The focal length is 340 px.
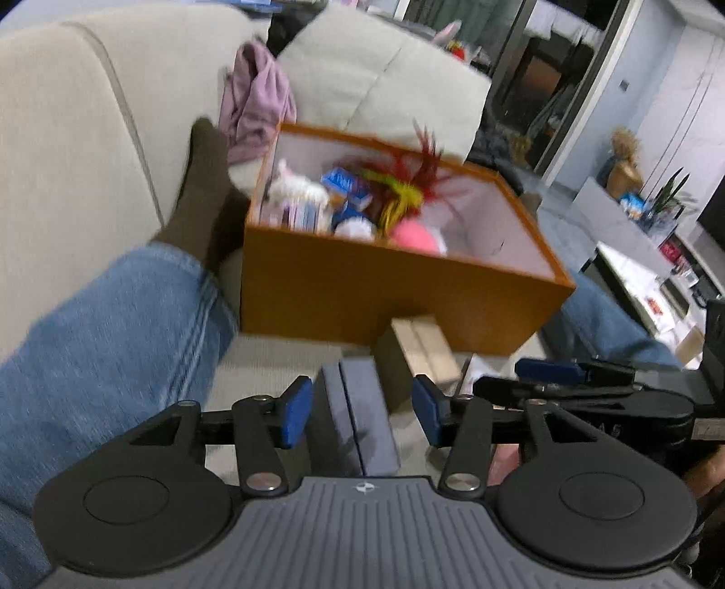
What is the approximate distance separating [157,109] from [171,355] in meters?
0.32

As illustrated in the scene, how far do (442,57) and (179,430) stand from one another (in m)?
0.80

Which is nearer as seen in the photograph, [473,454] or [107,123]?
[473,454]

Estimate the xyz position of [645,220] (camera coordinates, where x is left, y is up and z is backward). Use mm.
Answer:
(-2040, 625, -1795)

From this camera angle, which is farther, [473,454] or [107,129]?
[107,129]

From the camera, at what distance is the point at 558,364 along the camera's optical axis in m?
0.22

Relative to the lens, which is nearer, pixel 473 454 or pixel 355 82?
pixel 473 454

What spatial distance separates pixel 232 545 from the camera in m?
0.04

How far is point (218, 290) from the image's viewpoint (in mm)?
250

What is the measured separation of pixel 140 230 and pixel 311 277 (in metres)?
0.21

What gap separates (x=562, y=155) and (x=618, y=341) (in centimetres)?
277.5

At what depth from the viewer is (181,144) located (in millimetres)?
356

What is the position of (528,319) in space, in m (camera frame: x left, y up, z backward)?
(-0.159, -0.013, -0.306)

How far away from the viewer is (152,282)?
192mm

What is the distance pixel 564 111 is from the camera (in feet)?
8.03

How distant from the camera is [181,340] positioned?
18.1 cm

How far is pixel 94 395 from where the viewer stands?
0.347 feet

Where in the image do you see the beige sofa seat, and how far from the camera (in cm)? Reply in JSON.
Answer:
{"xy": [271, 363], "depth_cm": 27.4}
